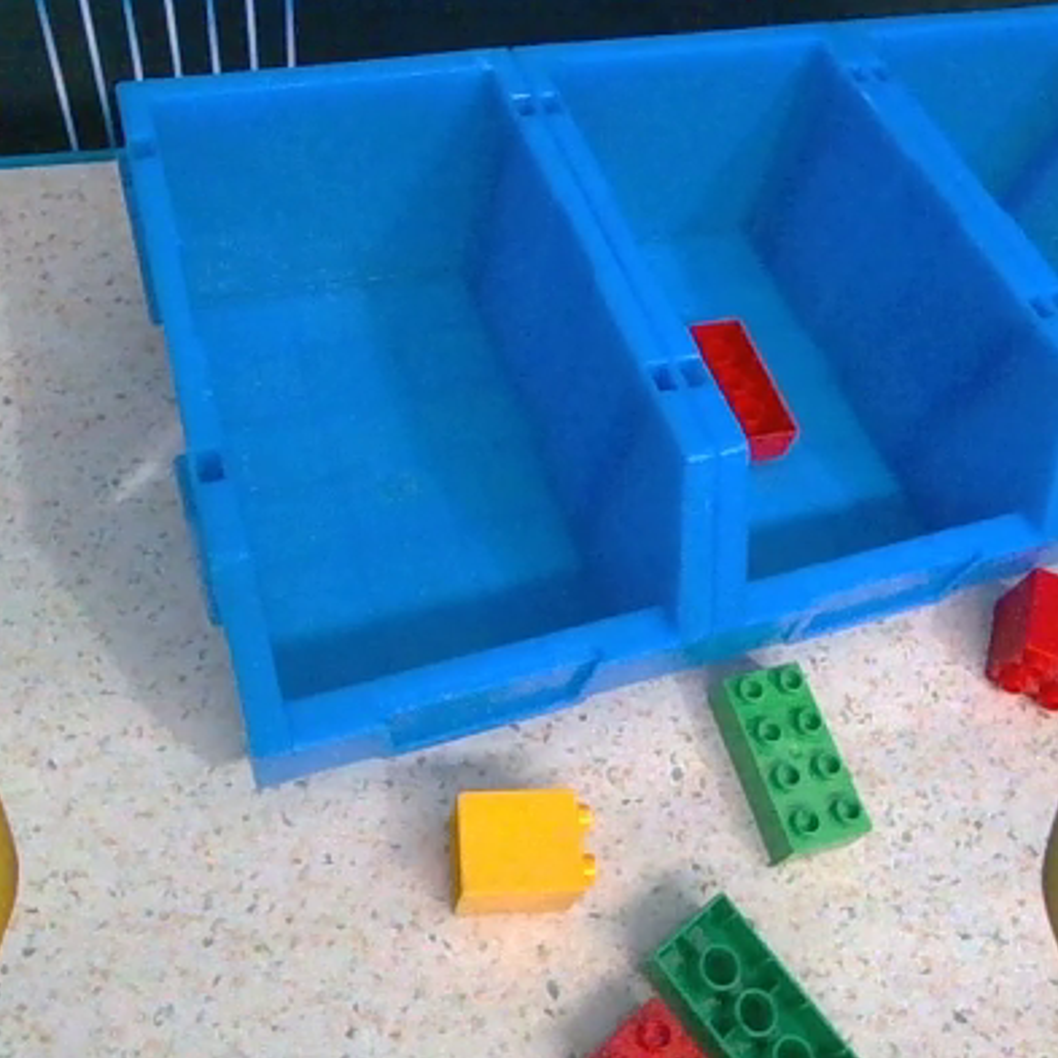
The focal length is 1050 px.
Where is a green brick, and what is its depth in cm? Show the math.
Pixel: (806, 803)
Opposite edges: (752, 670), (824, 850)
Span in the image = sqrt((824 - 752)^2 + (850 - 670)^2) = 194 px
Physical span ≈ 6.4 cm
Distance from the camera = focal length * physical span / span in the image = 1050 * 6.4 / 194 = 34.6 cm
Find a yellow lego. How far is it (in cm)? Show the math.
Pixel: (523, 860)
Opposite edges: (456, 853), (583, 849)
Span in the image = sqrt((583 - 456)^2 + (853 - 849)^2) = 127 px
Physical span ≈ 4.0 cm
Distance from the camera = focal length * physical span / span in the image = 1050 * 4.0 / 127 = 33.1 cm
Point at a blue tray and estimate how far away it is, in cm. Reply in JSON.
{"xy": [1051, 327], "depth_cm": 37.1}
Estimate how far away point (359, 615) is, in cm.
39.4
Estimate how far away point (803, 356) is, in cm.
49.5
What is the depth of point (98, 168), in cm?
50.9
